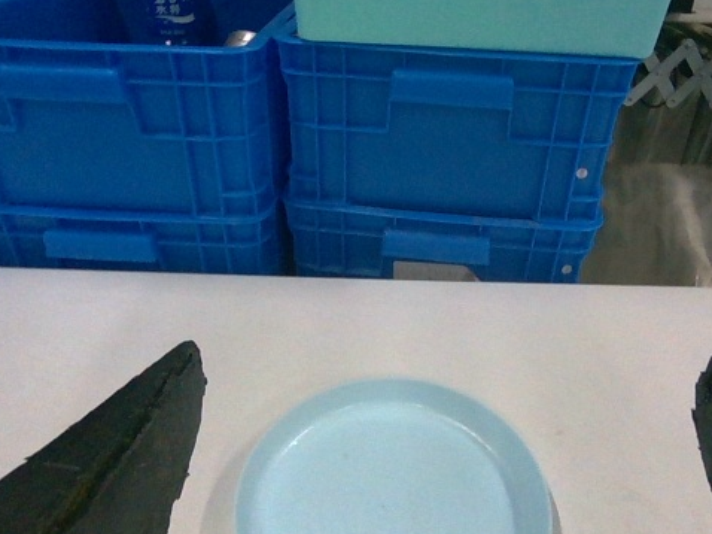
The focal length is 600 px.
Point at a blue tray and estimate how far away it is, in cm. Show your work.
Position in the image: (393, 488)
Opposite edges: (240, 477), (542, 477)
Apparent span = 542 - 240 = 302 px
True span ≈ 18.9 cm
Depth = focal length × true span / apparent span = 600 × 18.9 / 302 = 37.5 cm
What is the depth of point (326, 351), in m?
0.483
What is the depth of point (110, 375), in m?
0.451
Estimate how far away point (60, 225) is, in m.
0.562
